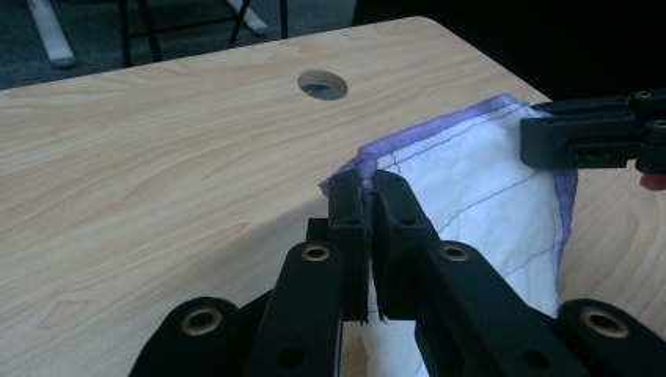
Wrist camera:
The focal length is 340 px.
nearer of point <27, 161> and point <424, 228>: Point <424, 228>.
nearer of point <509, 321> and point <625, 140>: Point <509, 321>.
nearer of point <219, 77> and point <453, 153>: Point <453, 153>.
range to point <470, 225>: 14.6 cm.
